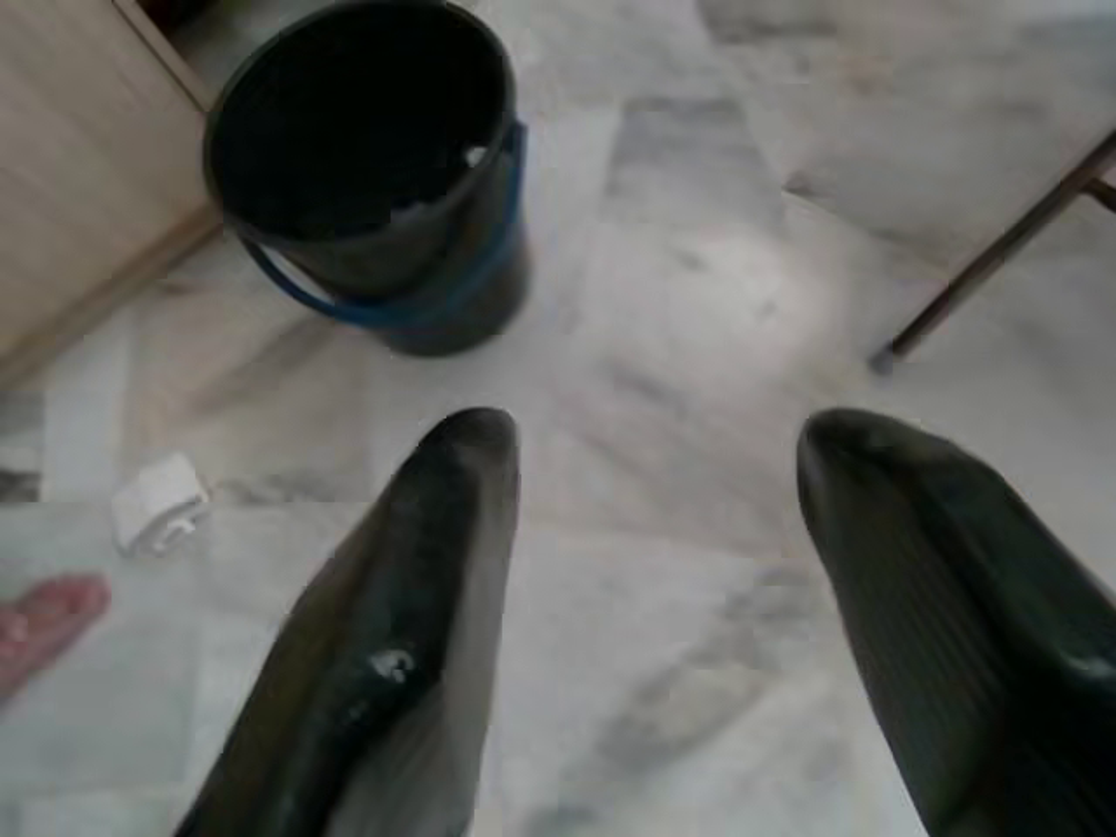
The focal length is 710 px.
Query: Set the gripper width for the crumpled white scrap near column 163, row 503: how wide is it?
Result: 11 cm
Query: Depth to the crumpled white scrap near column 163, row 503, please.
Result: 80 cm
